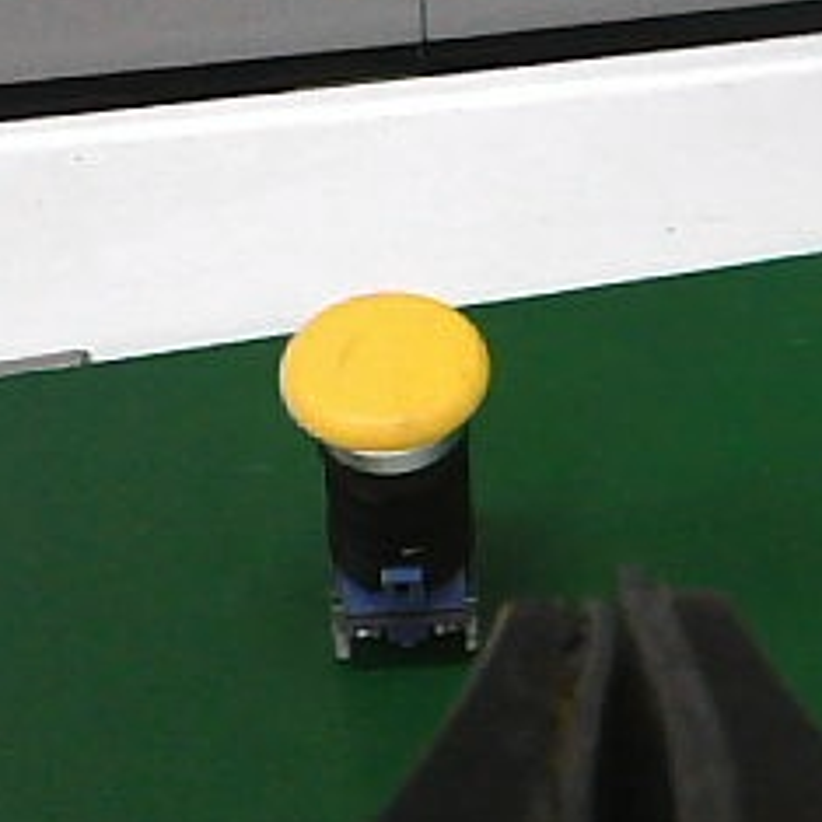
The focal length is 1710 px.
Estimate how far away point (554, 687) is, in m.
0.103
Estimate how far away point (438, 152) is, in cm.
57.2
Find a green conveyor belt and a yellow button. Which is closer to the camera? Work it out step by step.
Green conveyor belt: at (36, 725), depth: about 34.2 cm
Yellow button: at (386, 369), depth: about 30.4 cm
Compare the depths: 30.4 < 34.2
Closer to the camera: yellow button
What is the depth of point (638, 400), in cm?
40.6
